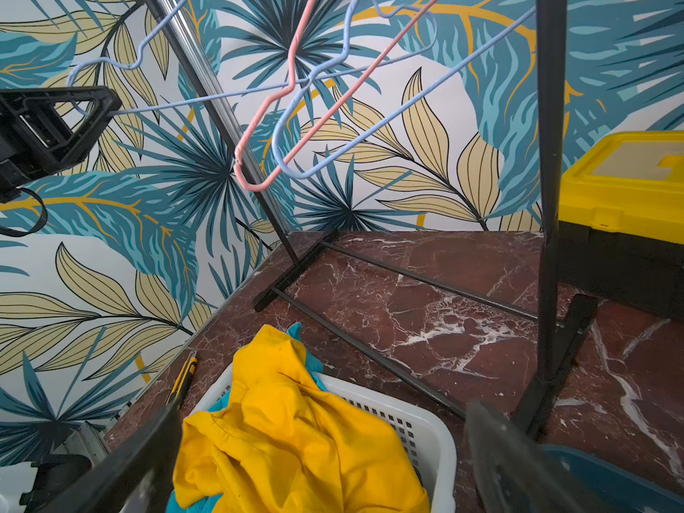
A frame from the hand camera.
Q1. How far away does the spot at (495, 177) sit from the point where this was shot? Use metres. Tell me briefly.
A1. From the viewpoint of this photo, the spot at (495, 177) is 0.618 m away.

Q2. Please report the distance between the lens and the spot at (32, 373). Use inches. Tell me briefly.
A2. The z-distance from the camera to the spot at (32, 373) is 21.8 in.

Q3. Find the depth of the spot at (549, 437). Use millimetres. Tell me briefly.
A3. The depth of the spot at (549, 437) is 356 mm.

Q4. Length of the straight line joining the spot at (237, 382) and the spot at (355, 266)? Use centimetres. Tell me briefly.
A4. The estimated distance from the spot at (355, 266) to the spot at (237, 382) is 39.1 cm.

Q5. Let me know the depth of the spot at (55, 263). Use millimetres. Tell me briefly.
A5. The spot at (55, 263) appears at a camera distance of 570 mm.

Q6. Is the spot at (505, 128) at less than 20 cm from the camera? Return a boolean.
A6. false

